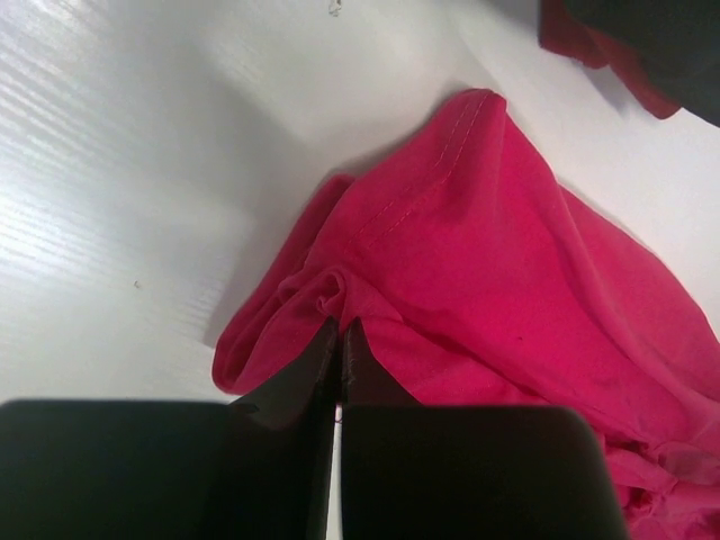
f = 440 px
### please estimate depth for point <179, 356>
17.5 cm

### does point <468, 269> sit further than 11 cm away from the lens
yes

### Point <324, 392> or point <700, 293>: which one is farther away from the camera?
point <700, 293>

